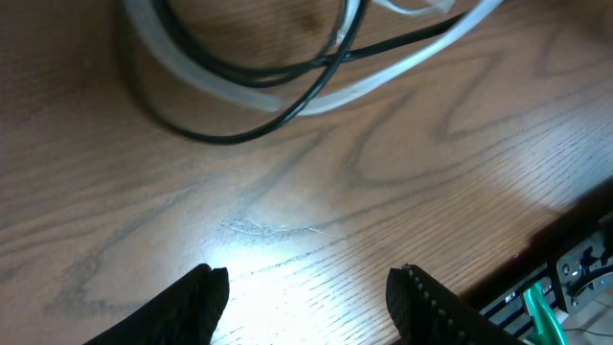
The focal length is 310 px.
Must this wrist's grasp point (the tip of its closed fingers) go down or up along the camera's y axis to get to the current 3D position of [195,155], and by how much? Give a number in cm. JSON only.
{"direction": "up", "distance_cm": 4.5}

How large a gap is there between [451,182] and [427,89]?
0.088 metres

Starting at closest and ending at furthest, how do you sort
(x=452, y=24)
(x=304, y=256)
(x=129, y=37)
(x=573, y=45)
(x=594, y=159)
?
1. (x=129, y=37)
2. (x=304, y=256)
3. (x=452, y=24)
4. (x=573, y=45)
5. (x=594, y=159)

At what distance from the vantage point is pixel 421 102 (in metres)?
0.270

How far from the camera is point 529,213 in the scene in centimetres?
32.3

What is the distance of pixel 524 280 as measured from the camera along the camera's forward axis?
30.1 cm

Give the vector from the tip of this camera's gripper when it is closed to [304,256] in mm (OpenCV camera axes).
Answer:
(-3, 32, 148)

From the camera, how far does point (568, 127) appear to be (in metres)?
0.335

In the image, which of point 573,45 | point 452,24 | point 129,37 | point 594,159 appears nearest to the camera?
point 129,37

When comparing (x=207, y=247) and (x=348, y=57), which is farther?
(x=348, y=57)

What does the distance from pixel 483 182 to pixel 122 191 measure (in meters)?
0.305

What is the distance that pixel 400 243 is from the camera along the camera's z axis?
0.272 meters

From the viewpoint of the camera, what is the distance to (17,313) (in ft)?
0.607

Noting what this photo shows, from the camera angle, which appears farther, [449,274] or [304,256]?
[449,274]

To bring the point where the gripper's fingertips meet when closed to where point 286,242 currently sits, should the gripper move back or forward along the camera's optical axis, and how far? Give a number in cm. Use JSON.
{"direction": "forward", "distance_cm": 14.3}

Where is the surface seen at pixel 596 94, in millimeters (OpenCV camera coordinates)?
(322, -88, 345)

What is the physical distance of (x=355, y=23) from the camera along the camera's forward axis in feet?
0.801

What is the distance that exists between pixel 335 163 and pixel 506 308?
22.3 cm

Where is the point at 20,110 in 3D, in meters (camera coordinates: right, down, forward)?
(-0.167, -0.036, 0.179)

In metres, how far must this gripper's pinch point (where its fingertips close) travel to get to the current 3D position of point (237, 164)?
0.142

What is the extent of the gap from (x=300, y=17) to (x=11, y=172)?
0.208m

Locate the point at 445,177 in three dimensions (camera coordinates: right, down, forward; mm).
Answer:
(125, 5, 284)

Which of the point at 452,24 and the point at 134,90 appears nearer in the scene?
the point at 134,90

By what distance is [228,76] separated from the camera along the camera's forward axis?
0.215 meters

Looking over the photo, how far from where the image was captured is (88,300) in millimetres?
197

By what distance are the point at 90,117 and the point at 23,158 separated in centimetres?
4.3

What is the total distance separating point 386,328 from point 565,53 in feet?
1.102
